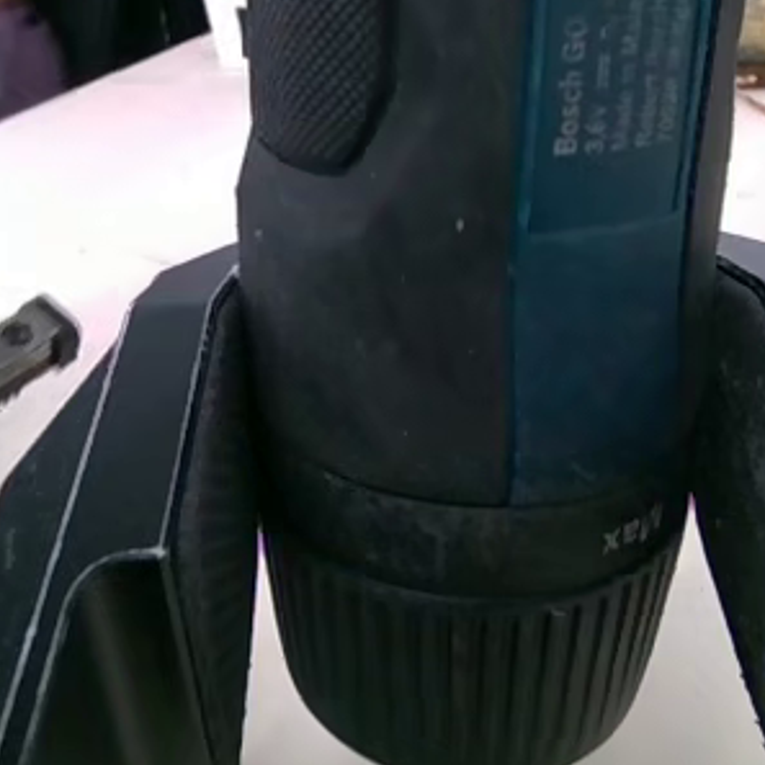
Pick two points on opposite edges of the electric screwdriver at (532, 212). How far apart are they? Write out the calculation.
True span ~ 3.5 cm
Edge pixels: (240, 212), (719, 212)
Apparent span = 719 - 240 = 479 px
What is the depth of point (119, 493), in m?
0.062
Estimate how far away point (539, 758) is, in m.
0.085
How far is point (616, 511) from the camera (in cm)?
7.5
